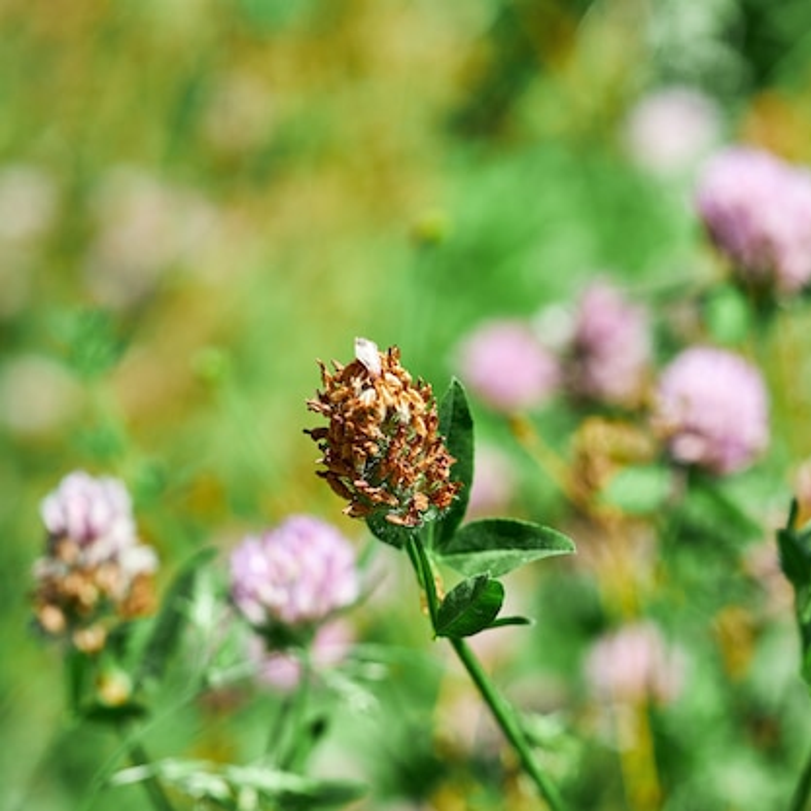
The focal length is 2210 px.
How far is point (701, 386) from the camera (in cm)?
44.2
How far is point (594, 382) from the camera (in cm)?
49.1
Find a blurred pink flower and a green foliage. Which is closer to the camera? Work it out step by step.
Blurred pink flower: pixel (90, 561), depth ≈ 37.2 cm
Green foliage: pixel (500, 545), depth ≈ 32.0 cm
Comparison: 32.0 < 37.2
Closer to the camera: green foliage
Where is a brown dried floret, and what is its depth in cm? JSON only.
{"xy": [382, 440], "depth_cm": 30.0}
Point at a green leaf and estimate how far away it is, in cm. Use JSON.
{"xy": [459, 452], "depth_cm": 31.8}
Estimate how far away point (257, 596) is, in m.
0.362
